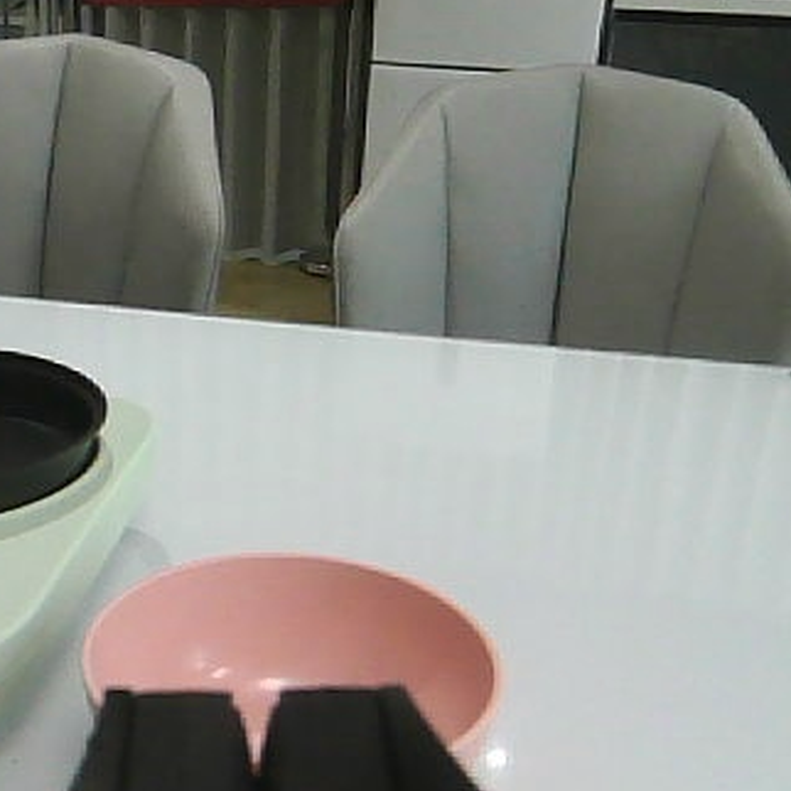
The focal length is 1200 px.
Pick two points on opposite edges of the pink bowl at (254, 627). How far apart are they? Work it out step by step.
Physical span ≈ 13.1 cm
Edges: (84, 652), (497, 662)
Apparent span = sqrt((497 - 84)^2 + (662 - 652)^2) = 413 px
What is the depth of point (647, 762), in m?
0.430
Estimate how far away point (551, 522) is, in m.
0.611
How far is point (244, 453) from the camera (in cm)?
68.0
